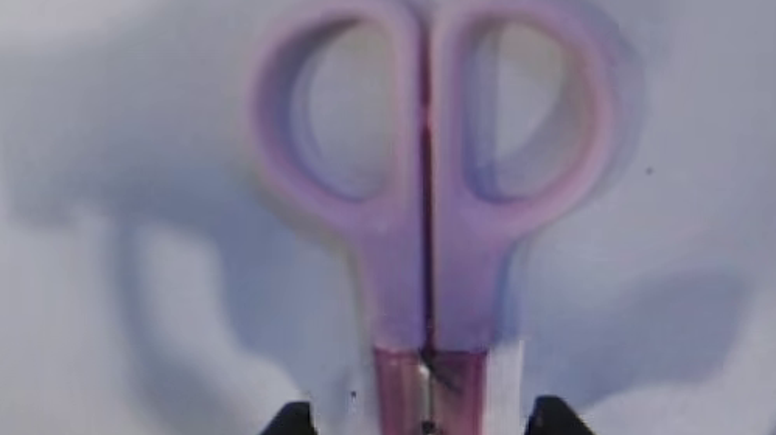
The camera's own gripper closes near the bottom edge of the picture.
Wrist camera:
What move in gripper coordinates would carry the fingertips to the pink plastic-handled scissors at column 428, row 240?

0.1 in right, then 1.1 in up, then 0.4 in forward

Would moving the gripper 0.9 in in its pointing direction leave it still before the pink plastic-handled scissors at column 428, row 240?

No

